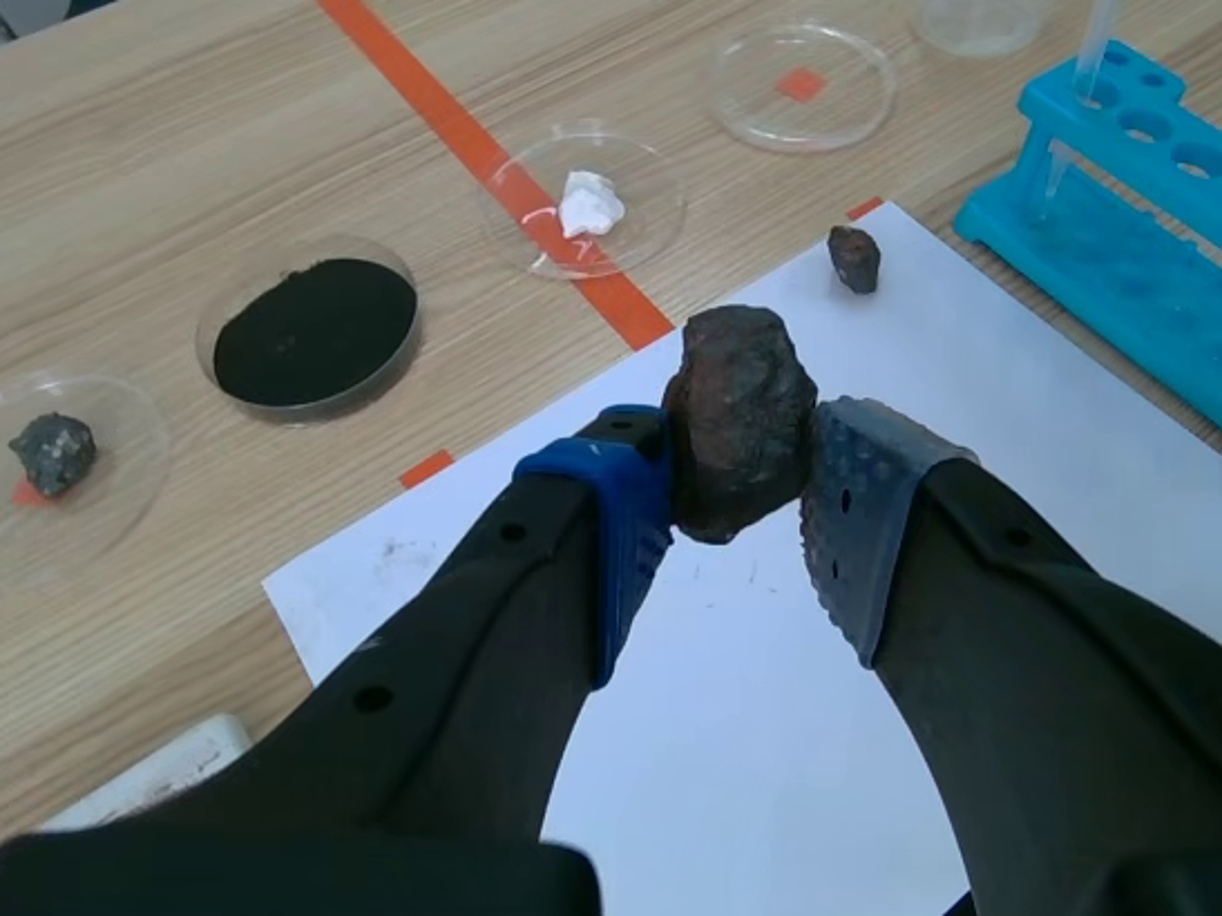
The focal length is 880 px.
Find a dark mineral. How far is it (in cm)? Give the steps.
Location: (738, 401)
Opposite edges: (740, 307), (740, 530)
Apparent size = 530 - 307 = 223 px
True size ~ 3.4 cm
Distance = focal length * true size / apparent size = 880 * 3.4 / 223 = 13.4 cm
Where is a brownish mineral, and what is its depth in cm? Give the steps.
Location: (854, 249)
Opposite edges: (853, 229), (853, 291)
Apparent size = 291 - 229 = 62 px
True size ~ 2.4 cm
Distance = focal length * true size / apparent size = 880 * 2.4 / 62 = 34.1 cm
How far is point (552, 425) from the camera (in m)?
0.325
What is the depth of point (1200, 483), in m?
0.303
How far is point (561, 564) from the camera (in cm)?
10.2
